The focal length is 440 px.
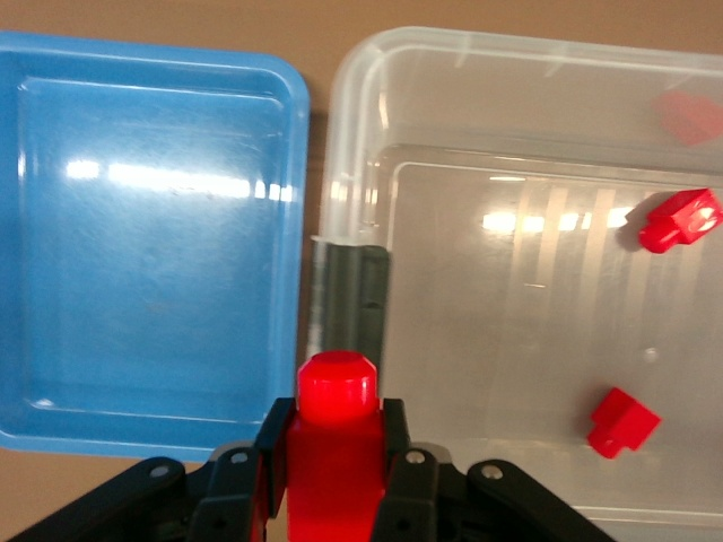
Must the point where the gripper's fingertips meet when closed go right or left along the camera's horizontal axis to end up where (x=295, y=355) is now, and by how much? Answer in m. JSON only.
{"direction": "left", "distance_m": 0.047}

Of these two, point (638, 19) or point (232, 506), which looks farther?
point (638, 19)

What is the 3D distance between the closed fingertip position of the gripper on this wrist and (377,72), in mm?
160

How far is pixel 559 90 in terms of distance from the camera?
0.740ft

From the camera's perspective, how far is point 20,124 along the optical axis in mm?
354

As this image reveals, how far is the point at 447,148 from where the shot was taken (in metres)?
0.36

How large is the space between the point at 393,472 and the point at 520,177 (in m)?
0.32

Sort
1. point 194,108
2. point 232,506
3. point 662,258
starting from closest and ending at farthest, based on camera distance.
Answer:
point 232,506, point 194,108, point 662,258

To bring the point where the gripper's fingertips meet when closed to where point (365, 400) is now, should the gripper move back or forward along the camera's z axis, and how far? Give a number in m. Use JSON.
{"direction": "back", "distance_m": 0.019}

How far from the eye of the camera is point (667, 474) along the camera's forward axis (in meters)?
0.41

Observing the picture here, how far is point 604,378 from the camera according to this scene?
1.311 feet

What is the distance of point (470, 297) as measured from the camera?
0.39 m

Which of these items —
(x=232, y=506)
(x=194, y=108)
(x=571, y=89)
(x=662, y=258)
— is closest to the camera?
(x=232, y=506)

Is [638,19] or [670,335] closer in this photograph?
[638,19]

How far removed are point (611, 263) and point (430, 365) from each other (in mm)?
184

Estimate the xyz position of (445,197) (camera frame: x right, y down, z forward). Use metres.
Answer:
(0.068, -0.067, 0.372)

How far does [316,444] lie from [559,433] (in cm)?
34.5

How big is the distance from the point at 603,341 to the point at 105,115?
0.47 meters

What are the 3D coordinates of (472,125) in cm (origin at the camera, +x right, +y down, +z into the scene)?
(7.3, -10.2, 29.5)

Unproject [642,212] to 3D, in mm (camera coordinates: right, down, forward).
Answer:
(242, -55, 380)

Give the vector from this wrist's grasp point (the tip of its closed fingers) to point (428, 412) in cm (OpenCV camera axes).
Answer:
(6.8, 6.2, 23.4)

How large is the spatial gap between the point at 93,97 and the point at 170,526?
0.37 m

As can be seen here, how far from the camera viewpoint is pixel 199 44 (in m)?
0.35

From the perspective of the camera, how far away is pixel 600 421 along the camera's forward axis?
390 mm

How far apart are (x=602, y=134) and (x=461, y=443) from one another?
0.28 metres

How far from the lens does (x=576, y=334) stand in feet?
1.29

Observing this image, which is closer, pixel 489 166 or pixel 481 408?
pixel 489 166
